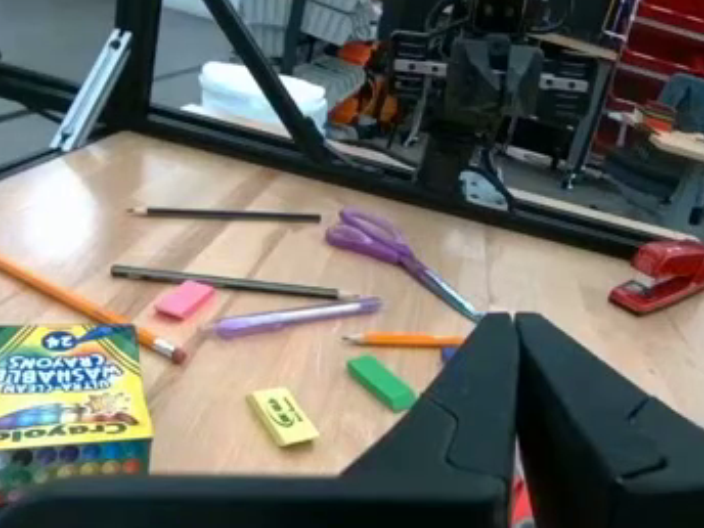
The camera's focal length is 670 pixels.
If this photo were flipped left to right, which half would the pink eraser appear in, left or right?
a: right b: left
a
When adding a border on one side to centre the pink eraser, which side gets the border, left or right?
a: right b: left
b
